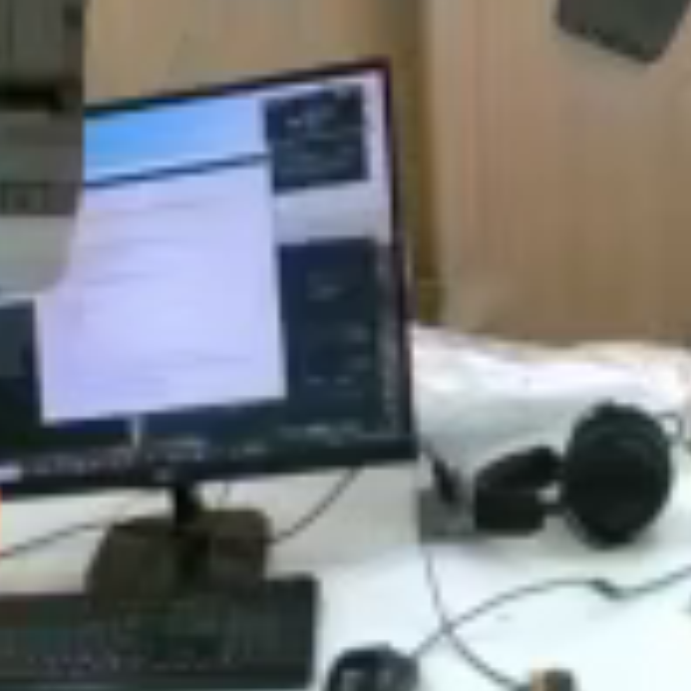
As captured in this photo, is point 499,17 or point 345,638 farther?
point 499,17

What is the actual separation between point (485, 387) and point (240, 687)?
0.415 metres

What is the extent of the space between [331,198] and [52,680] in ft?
1.537

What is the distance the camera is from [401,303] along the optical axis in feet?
3.404

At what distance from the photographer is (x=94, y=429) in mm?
1046

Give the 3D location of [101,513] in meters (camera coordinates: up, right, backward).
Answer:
(-0.164, -0.316, -1.213)

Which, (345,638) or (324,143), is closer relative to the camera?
(345,638)

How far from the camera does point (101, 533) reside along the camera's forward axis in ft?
3.776

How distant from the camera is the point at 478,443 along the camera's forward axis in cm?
113.6

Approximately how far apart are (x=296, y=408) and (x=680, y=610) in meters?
0.396

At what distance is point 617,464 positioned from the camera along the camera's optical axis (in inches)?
40.68

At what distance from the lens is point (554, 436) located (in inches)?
45.32

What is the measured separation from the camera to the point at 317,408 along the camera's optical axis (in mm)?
1041

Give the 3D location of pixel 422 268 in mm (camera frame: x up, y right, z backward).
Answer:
(164, 209, -2760)

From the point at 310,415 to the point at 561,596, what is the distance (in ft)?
0.937

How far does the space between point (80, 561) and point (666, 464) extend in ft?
2.118

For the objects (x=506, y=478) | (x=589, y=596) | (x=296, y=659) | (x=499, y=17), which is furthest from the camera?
(x=499, y=17)

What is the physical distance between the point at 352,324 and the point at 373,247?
66mm

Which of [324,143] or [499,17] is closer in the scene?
[324,143]

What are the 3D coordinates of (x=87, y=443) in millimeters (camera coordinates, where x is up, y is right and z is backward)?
(-83, -289, -1047)

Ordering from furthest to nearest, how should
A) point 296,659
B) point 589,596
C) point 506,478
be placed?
point 506,478, point 589,596, point 296,659

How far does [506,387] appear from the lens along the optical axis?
44.48 inches

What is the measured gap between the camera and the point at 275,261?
3.408ft
